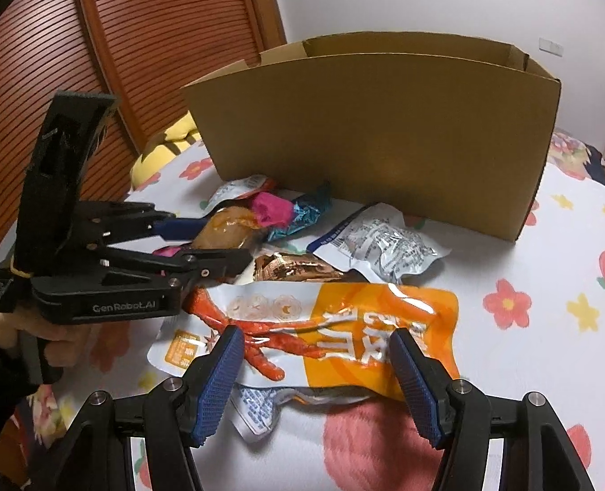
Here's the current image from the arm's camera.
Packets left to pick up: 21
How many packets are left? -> 21 packets
What depth would a depth sensor at the camera report for the large orange packet at pixel 346,329? -> 12.7 cm.
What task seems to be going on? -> Picking up snack packets
Can you tell how far the brown snack at pixel 230,231 is from the camera? -> 19.1 cm.
Identify whichever of the open cardboard box at pixel 382,133 and the small white-and-blue packet at pixel 257,409 lies farther from the camera. -> The open cardboard box.
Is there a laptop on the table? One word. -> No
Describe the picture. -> Black grippers reach over a pile of shiny wrapped packets in front of a cardboard box on a table with a flower-patterned cloth.
